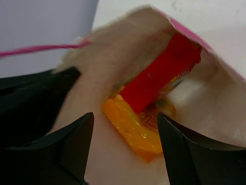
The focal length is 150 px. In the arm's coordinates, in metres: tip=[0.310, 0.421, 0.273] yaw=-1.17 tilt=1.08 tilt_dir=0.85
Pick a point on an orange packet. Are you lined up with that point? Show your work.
Orange packet: at (134, 133)
Where the gripper would land if it went straight down: (194, 106)
Error right in the picture ≈ -0.046 m
Error up in the picture ≈ -0.038 m
Picture right, in the arm's axes = (cos(yaw), sin(yaw)) = (cos(-1.17), sin(-1.17)) = (0.390, -0.921)
Picture up, in the arm's axes = (-sin(yaw), cos(yaw)) = (0.921, 0.390)
Move = error right · picture right + error up · picture up = -0.046 · (0.390, -0.921) + (-0.038) · (0.921, 0.390) = (-0.053, 0.028) m
Goal = tip + move = (0.310, 0.421) + (-0.053, 0.028) = (0.257, 0.449) m
Distance to move = √((-0.053)² + 0.028²) = 0.060 m
Lined up (within 0.02 m)? 0.060 ≥ 0.02, so no
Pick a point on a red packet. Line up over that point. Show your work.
Red packet: at (161, 74)
Where the gripper would land if it went straight down: (194, 106)
Error right in the picture ≈ -0.011 m
Error up in the picture ≈ 0.053 m
Picture right, in the arm's axes = (cos(yaw), sin(yaw)) = (cos(-1.17), sin(-1.17)) = (0.390, -0.921)
Picture up, in the arm's axes = (-sin(yaw), cos(yaw)) = (0.921, 0.390)
Move = error right · picture right + error up · picture up = -0.011 · (0.390, -0.921) + 0.053 · (0.921, 0.390) = (0.045, 0.031) m
Goal = tip + move = (0.310, 0.421) + (0.045, 0.031) = (0.355, 0.452) m
Distance to move = √(0.045² + 0.031²) = 0.055 m
Lined up to begin with (within 0.02 m)? 0.055 ≥ 0.02, so no
